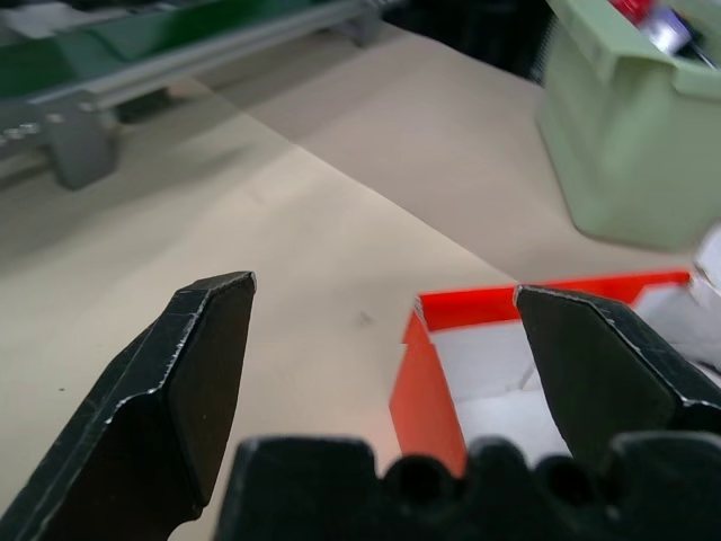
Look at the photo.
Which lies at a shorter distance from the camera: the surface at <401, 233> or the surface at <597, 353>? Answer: surface at <597, 353>
